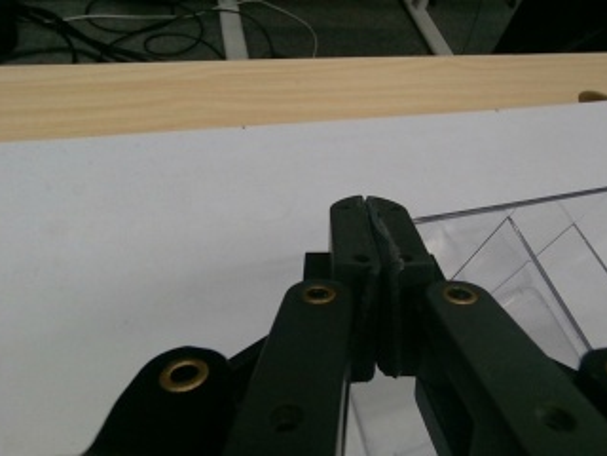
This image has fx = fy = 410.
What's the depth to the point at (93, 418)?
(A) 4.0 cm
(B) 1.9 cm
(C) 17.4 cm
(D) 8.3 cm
C

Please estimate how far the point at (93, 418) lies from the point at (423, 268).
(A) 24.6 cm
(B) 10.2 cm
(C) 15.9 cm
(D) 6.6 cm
C

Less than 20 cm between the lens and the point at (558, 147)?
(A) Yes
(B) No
B

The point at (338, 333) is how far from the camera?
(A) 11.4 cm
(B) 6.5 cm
B

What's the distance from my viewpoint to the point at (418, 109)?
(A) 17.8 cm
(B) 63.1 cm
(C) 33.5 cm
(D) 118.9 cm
C

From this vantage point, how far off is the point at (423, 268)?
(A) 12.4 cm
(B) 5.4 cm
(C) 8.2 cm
C

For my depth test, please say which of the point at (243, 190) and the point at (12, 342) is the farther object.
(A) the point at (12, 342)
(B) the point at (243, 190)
B

